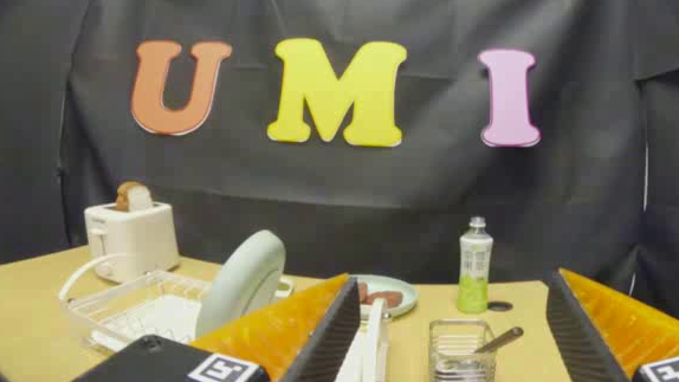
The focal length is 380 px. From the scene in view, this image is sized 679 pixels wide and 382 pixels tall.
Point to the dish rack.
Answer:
(147, 309)

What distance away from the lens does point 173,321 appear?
1.807ft

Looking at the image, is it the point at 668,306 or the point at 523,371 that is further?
the point at 668,306

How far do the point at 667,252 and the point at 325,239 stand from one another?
0.908 metres

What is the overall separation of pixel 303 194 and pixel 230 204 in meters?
0.210

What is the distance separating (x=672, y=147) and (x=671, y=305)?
50.9cm

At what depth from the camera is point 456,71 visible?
92.1cm

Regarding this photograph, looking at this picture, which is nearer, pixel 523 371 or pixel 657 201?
pixel 523 371

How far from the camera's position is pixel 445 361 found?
36.6cm

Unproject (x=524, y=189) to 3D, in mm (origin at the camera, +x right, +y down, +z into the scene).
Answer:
(481, 6, 922)

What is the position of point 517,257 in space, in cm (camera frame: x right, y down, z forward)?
(46.2, 22.0, 93.8)

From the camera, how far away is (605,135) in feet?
2.795

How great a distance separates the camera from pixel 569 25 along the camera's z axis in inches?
32.84

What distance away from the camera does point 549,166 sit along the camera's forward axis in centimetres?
90.8

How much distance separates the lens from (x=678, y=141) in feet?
2.206

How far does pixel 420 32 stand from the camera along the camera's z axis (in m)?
0.924

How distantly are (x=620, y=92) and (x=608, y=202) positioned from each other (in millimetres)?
372
